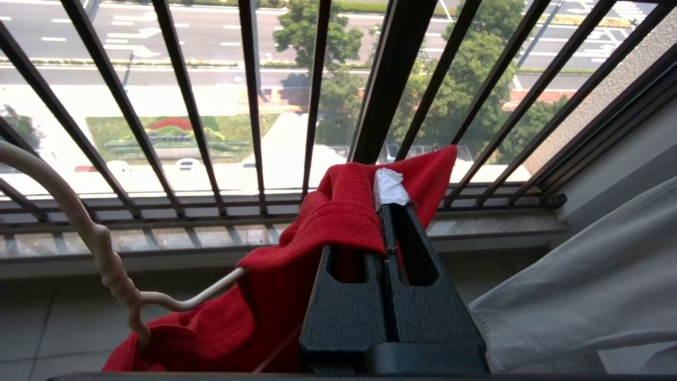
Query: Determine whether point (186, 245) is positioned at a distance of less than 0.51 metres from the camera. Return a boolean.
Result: False
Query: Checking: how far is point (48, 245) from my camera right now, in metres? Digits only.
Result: 1.055
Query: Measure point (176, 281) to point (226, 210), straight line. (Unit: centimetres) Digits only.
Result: 38.5
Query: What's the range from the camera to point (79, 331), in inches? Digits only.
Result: 46.9
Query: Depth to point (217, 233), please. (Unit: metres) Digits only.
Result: 1.148
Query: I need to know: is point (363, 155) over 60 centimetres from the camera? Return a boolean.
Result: True
